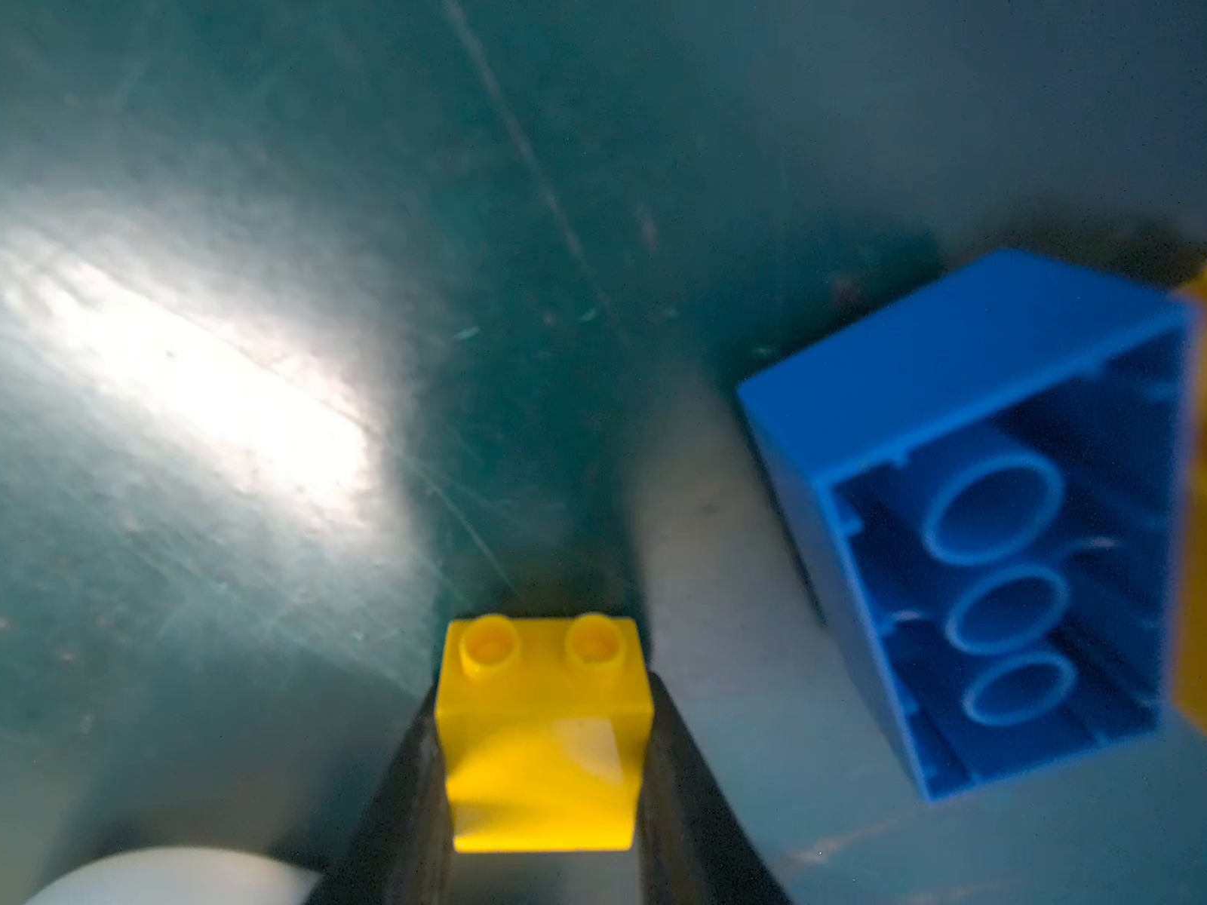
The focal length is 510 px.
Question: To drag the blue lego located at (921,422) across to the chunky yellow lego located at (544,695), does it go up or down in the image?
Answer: down

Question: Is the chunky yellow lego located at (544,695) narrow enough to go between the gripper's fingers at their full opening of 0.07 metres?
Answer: yes

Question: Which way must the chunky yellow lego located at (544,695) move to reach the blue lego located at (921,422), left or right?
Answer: right

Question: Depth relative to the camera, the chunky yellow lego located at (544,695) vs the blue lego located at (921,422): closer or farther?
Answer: farther

